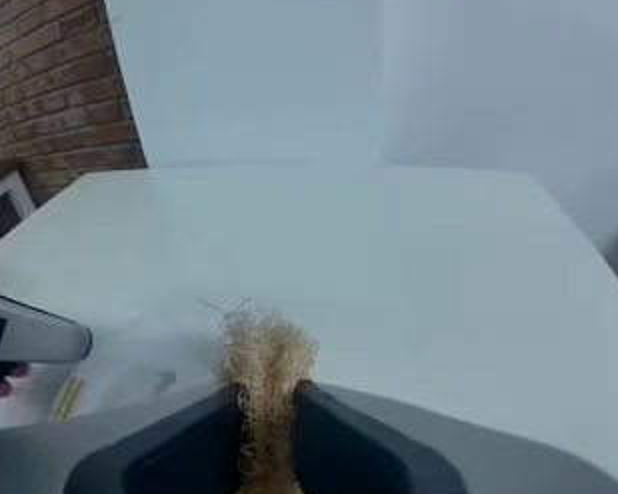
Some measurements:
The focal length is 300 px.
Query: Camera distance of the brick wall? Round it.
Result: 24in
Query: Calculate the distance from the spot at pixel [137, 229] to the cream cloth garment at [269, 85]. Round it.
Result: No cream cloth garment in this image
Query: If I'm looking through this camera, how far away is the spot at pixel [265, 307]? Round it.
Result: 10in
Query: Locate the scrubber and estimate the distance from the camera (inches).
Result: [261, 453], 4in
